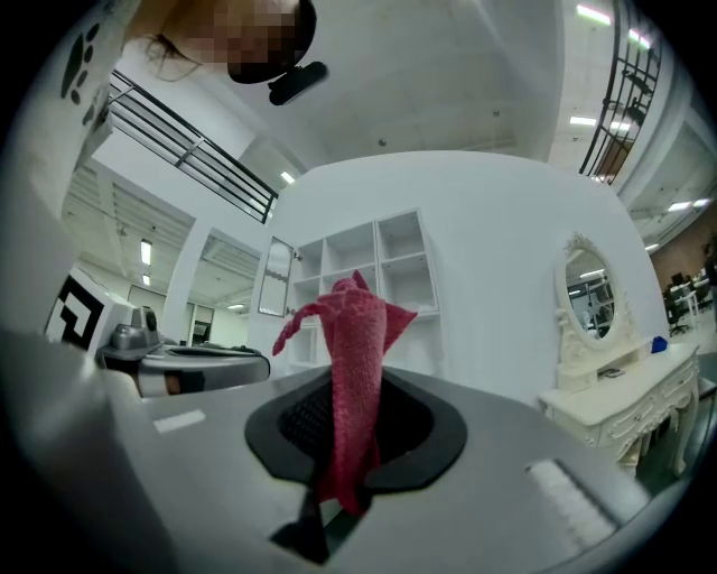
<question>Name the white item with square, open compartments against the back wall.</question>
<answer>A shelving unit</answer>
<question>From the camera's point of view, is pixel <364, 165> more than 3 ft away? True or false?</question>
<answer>true</answer>
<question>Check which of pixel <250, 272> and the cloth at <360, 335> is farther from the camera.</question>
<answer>pixel <250, 272></answer>
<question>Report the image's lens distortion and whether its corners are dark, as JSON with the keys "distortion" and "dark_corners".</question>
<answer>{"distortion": "strong fisheye", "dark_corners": true}</answer>
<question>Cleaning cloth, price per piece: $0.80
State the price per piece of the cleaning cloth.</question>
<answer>$0.80</answer>
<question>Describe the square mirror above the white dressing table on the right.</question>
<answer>The mirror above the dressing table is oval, not square, and has an ornate white frame.</answer>
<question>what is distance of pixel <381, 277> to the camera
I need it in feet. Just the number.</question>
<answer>3.0</answer>
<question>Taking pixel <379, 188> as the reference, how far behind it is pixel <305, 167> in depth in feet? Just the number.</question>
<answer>6.5</answer>
